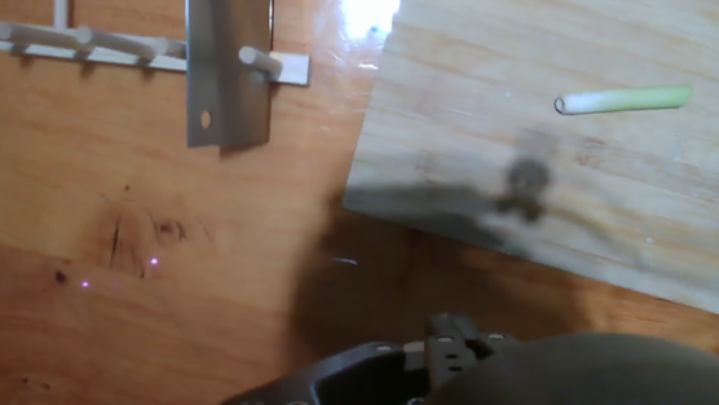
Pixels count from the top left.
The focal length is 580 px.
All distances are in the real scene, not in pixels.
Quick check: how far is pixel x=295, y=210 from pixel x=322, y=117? 0.070 m.
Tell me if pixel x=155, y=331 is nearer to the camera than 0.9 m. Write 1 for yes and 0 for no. 1
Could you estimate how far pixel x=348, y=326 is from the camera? 0.440 m.
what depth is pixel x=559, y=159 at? 0.398 m.
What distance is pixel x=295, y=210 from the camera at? 0.425 m.
